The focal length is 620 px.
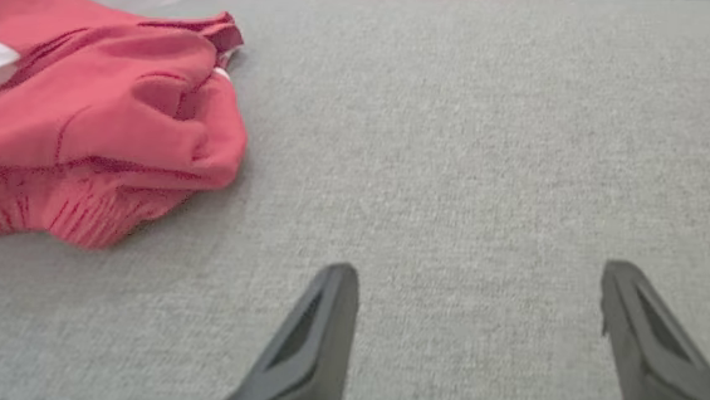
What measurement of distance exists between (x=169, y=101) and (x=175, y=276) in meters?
0.060

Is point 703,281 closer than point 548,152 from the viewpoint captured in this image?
Yes

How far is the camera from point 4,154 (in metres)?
0.207

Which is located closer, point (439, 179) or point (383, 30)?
point (439, 179)

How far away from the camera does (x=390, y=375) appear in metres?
0.168

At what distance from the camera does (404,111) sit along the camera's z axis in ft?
0.901

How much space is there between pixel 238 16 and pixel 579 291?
31.7 centimetres

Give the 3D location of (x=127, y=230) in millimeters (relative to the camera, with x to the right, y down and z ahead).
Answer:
(-74, 11, 223)

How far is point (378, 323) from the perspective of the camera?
18.2 centimetres

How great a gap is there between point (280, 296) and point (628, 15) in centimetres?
28.3

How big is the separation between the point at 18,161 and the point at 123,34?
88 mm

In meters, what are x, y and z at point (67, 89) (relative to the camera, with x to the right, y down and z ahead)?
(-0.095, -0.037, 0.229)

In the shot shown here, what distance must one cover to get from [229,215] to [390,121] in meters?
0.080

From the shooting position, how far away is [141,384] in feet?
0.594

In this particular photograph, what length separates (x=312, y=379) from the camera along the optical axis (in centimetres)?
8.2

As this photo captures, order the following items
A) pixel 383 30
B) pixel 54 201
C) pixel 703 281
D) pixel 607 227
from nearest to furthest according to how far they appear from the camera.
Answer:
pixel 703 281, pixel 607 227, pixel 54 201, pixel 383 30

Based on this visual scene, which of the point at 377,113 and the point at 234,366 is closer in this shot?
the point at 234,366

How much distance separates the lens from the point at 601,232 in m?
0.195

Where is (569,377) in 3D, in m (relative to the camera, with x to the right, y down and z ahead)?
(0.057, 0.048, 0.157)

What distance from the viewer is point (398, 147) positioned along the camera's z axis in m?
0.251

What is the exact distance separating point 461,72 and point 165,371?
19.3 centimetres

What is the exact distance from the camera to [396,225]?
0.698 ft

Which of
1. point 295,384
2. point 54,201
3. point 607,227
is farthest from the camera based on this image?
point 54,201
